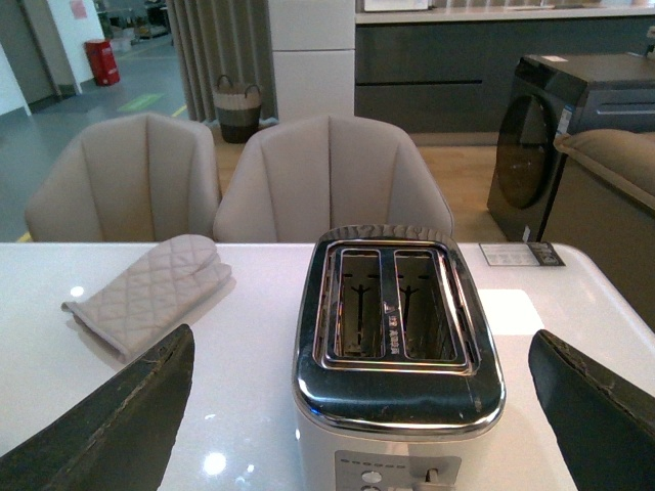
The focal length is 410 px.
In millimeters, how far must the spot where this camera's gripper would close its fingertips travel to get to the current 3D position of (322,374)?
194

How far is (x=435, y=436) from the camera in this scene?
0.254 m

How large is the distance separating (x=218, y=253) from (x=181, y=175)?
27.5 cm

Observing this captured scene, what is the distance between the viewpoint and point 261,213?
876 mm

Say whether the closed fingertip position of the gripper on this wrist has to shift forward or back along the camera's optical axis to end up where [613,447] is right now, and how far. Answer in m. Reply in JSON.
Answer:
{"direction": "back", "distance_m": 0.025}

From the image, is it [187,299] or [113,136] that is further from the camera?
[113,136]

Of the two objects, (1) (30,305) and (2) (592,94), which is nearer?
(1) (30,305)

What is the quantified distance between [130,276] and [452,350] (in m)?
0.529

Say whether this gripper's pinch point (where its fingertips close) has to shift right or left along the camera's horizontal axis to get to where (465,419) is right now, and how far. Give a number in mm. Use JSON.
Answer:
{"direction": "right", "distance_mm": 78}

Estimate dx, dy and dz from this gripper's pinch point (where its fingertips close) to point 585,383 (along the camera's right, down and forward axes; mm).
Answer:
(44, 4, -20)

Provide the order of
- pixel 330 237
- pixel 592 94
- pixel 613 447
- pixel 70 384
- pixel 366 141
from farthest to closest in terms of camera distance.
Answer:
pixel 592 94 → pixel 366 141 → pixel 70 384 → pixel 330 237 → pixel 613 447

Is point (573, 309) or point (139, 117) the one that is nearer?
point (573, 309)

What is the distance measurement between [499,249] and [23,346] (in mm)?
781

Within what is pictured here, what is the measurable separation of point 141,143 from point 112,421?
1021mm

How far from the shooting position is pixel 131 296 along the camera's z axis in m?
0.603

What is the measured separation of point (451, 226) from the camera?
84.1 cm

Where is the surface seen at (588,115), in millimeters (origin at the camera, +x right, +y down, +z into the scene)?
(998, -517, 1542)

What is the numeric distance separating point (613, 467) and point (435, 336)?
32.3 centimetres

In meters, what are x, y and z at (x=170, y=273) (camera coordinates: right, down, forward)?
(-0.253, 0.038, 0.655)

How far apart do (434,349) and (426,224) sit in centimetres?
47.9

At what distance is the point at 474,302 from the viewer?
1.140 feet

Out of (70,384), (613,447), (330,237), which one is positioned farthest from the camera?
(70,384)

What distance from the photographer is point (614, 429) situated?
74 millimetres

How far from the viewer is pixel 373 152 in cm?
88.8

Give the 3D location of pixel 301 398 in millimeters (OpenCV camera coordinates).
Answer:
(-18, 100, 274)

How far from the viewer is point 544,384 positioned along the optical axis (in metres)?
0.094

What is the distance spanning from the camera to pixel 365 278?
16.90 inches
